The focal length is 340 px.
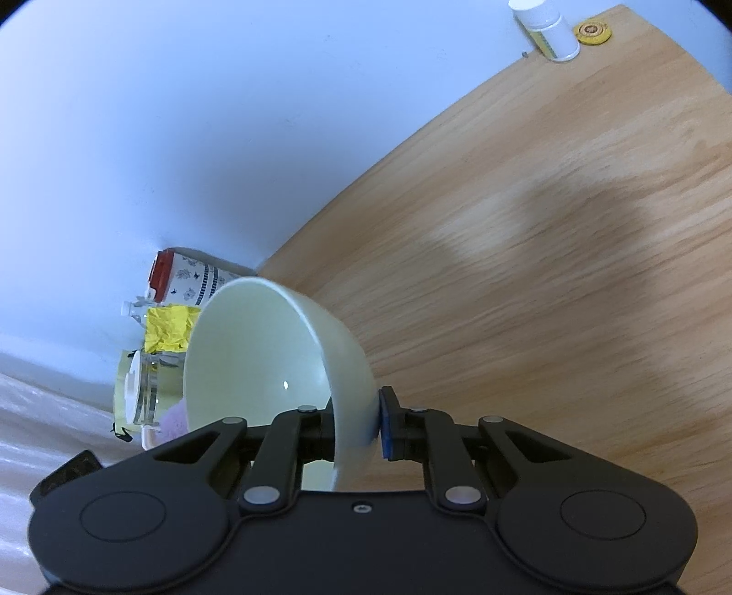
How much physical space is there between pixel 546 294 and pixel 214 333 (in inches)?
7.69

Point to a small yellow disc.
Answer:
(592, 32)

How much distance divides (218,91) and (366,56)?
14.7cm

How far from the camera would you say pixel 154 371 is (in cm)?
52.3

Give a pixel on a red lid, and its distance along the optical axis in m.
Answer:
(161, 275), 0.424 m

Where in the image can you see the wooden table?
[525, 238]

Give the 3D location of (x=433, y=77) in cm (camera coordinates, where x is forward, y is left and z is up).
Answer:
(25.9, -6.2, 22.7)

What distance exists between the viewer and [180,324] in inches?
20.74

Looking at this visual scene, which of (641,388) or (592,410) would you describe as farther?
(592,410)

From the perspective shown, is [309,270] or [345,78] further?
[309,270]

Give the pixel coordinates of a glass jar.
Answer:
[141, 389]

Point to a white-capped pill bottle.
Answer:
(546, 30)

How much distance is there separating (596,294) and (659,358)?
55mm

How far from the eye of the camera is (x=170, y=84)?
0.233 meters

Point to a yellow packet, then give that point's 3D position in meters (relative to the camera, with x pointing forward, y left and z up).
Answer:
[167, 327], at (0.524, 0.356, -0.020)

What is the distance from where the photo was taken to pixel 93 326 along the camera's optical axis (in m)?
0.630

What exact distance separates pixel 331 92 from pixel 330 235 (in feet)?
0.587

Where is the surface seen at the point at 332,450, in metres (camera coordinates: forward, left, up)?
(0.095, 0.011, -0.040)

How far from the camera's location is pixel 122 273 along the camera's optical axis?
49.9 centimetres

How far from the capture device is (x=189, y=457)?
0.231 ft

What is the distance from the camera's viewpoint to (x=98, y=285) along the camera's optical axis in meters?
0.521

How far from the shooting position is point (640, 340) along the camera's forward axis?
14.2 centimetres

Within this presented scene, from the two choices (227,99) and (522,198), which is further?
(227,99)
